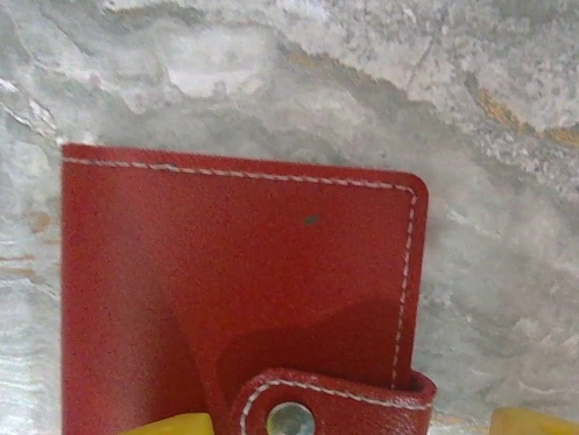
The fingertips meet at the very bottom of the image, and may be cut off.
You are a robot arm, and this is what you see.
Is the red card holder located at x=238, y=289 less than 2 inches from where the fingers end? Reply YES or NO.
YES
